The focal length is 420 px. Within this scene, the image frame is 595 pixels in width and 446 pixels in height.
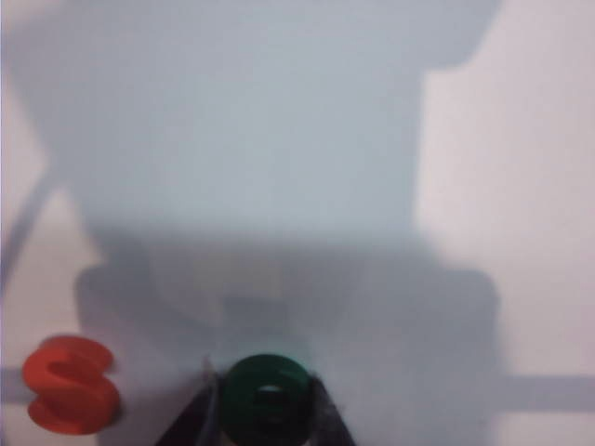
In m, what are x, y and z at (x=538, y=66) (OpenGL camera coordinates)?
(0.045, 0.030, -0.082)

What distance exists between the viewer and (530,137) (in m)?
0.085

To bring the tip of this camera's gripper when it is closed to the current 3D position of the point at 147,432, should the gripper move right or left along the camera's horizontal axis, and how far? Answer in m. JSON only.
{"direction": "left", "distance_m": 0.030}

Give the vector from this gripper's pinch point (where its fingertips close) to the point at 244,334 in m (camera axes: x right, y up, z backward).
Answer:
(-0.005, 0.011, -0.002)

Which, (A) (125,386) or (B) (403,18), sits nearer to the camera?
(B) (403,18)

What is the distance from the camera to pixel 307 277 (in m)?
0.094

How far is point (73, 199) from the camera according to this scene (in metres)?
0.089

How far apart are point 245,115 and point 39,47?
4.1 cm

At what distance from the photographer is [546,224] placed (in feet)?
0.296

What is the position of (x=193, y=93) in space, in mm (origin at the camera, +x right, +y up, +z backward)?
(-21, 25, -83)

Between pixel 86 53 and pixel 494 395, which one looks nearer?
pixel 86 53

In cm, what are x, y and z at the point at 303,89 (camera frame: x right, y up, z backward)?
(0.0, 2.6, -8.3)

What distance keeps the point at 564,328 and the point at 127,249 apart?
0.327ft

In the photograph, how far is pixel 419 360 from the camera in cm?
9.9

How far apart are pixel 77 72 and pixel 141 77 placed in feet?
0.041

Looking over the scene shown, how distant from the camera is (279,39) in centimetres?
8.1

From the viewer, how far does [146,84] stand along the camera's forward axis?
0.272ft

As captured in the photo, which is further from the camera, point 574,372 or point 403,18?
point 574,372

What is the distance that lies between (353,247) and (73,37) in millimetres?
69

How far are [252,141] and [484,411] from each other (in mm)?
84

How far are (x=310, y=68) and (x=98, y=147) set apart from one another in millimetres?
46

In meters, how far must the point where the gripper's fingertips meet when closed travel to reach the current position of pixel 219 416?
0.013

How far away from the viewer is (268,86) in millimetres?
83

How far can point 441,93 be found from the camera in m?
0.083
